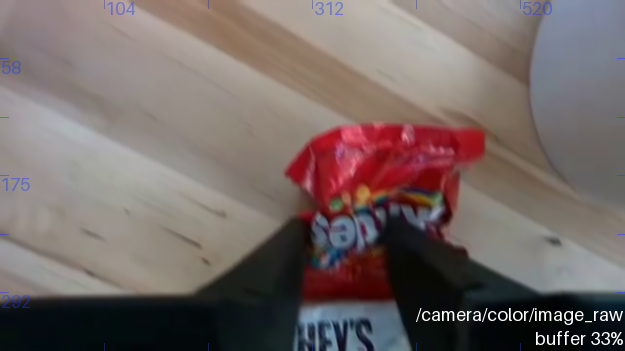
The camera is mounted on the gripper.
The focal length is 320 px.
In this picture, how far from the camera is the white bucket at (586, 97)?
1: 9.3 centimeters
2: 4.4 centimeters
1: 9.3 centimeters
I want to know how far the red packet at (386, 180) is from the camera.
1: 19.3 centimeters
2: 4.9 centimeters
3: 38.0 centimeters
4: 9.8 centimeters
4: 9.8 centimeters
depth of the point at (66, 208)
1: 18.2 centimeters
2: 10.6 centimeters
2: 10.6 centimeters
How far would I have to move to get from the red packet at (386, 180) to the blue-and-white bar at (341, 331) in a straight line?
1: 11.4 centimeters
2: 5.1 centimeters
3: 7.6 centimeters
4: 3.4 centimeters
2: 5.1 centimeters
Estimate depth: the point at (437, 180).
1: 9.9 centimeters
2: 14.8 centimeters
1: 9.9 centimeters
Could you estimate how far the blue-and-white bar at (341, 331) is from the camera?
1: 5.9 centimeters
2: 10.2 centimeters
2: 10.2 centimeters
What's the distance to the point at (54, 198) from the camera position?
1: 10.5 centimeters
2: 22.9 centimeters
1: 10.5 centimeters
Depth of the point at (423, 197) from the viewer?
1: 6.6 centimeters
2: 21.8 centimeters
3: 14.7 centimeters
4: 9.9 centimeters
4: 9.9 centimeters
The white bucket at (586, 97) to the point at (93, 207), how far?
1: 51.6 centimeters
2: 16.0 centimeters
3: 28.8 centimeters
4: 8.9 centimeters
2: 16.0 centimeters
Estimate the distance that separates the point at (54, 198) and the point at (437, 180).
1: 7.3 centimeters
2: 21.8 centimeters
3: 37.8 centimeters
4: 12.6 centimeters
4: 12.6 centimeters
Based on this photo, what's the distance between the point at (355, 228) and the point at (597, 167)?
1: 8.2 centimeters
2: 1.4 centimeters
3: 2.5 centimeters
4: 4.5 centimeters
1: 8.2 centimeters
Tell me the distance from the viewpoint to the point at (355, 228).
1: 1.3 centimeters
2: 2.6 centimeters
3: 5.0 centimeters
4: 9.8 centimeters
4: 9.8 centimeters
